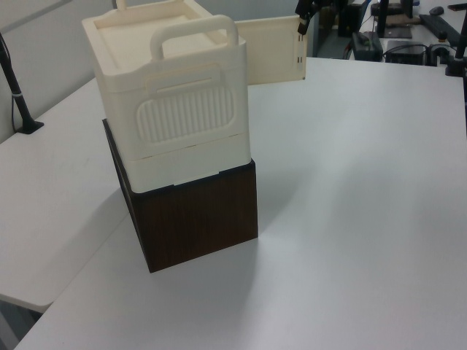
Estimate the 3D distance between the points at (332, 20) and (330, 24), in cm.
1.2
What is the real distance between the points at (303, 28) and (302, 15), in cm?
4.2
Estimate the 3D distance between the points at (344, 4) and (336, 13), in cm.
2.7
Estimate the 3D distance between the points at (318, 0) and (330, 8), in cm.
8.4
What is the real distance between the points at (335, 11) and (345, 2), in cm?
3.2
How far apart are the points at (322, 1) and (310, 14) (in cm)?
3.7
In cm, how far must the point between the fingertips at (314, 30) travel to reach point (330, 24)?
4.6
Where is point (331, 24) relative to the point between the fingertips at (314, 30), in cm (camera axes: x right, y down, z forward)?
4.3, -1.7, 1.0
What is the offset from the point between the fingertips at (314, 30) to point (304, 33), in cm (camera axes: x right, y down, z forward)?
-3.0, 1.8, -3.5
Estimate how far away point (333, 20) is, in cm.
107.3
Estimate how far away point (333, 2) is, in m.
1.027
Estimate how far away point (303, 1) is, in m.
0.983
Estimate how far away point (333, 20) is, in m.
1.075
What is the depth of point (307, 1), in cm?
97.4
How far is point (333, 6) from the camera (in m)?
1.044
